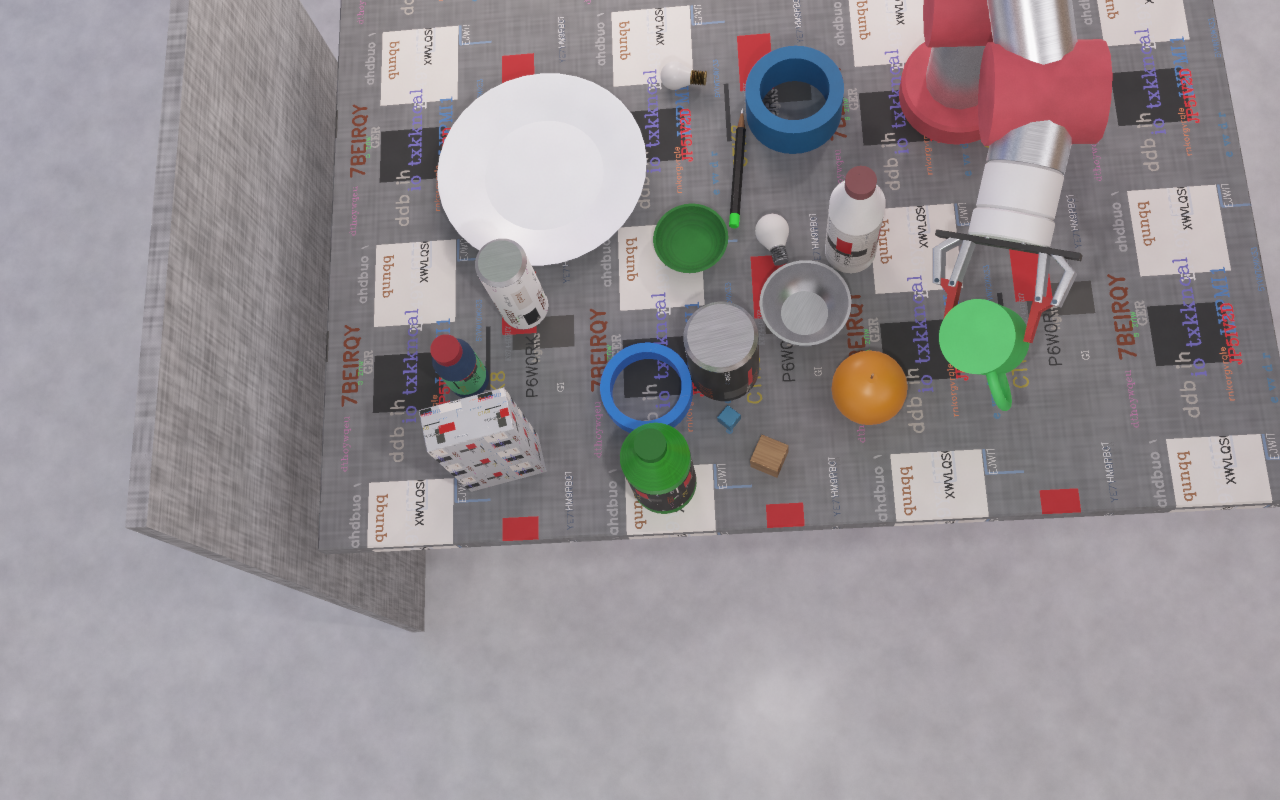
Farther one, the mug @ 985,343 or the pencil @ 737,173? The pencil lies farther out.
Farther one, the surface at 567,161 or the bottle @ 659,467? The surface at 567,161 lies farther out.
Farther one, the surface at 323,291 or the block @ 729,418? The surface at 323,291 lies farther out.
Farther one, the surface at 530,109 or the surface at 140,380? The surface at 530,109 lies farther out.
